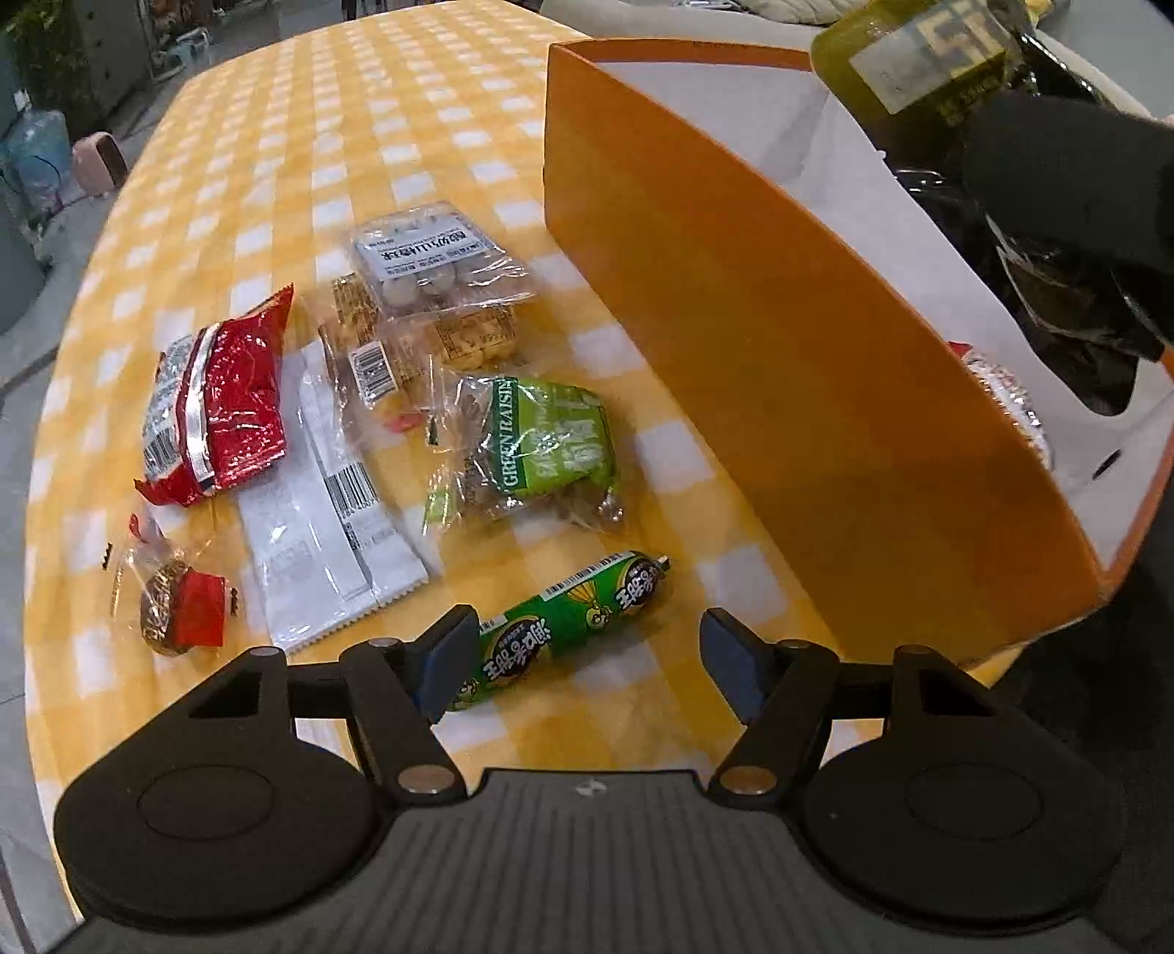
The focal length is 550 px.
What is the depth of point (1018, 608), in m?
0.101
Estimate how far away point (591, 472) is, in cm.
19.1
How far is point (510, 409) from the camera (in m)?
0.195
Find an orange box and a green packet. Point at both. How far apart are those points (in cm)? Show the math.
Orange box: at (915, 514), depth ≈ 12.8 cm
Green packet: at (580, 607), depth ≈ 17.2 cm
Gap across the image ≈ 9.5 cm
Depth gap = 17.2 − 12.8 = 4.4 cm
Total distance = √(gap across the image² + depth gap²) = √(9.5² + 4.4²) = 10.5 cm
